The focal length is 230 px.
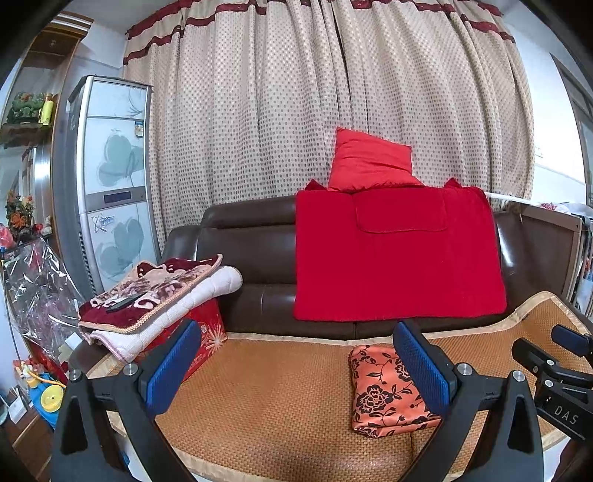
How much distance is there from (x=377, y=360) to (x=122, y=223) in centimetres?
128.7

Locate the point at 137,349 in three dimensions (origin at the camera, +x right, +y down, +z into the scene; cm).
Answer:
(-35.6, 21.3, 39.1)

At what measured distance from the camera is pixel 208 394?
0.48 m

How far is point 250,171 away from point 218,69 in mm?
663

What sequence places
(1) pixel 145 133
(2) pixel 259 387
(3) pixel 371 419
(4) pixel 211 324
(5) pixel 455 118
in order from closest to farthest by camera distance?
(3) pixel 371 419 < (2) pixel 259 387 < (4) pixel 211 324 < (5) pixel 455 118 < (1) pixel 145 133

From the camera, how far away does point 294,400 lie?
1.538 ft

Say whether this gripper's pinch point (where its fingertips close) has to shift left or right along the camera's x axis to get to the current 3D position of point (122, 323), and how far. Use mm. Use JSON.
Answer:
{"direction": "left", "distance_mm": 396}

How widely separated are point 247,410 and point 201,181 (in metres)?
1.10

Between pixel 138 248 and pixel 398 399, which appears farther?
pixel 138 248

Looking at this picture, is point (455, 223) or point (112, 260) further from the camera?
point (112, 260)

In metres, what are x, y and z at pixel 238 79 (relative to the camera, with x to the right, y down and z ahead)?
(-0.309, -0.951, 0.939)

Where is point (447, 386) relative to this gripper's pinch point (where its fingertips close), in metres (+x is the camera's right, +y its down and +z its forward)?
(0.055, 0.013, -0.073)

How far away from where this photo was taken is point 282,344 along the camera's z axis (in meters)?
0.71

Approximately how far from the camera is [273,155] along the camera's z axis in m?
1.05

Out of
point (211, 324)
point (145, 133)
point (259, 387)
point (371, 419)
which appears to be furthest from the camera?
point (145, 133)

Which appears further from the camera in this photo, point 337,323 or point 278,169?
point 278,169

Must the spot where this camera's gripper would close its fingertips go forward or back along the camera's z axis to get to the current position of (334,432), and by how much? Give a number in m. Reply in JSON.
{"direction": "forward", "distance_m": 0.241}

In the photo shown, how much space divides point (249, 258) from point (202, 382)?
1.666 ft

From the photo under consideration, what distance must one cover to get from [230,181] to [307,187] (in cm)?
41.3

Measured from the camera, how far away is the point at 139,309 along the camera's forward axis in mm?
433

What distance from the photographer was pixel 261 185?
1101 mm

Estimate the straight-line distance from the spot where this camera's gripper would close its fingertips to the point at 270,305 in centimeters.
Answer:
69.5

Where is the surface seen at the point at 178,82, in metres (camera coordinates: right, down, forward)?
(-0.698, -1.032, 0.937)

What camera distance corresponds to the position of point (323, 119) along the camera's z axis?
0.97 m

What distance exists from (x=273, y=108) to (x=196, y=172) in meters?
0.54

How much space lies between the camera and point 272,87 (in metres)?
0.92

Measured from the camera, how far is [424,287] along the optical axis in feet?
2.34
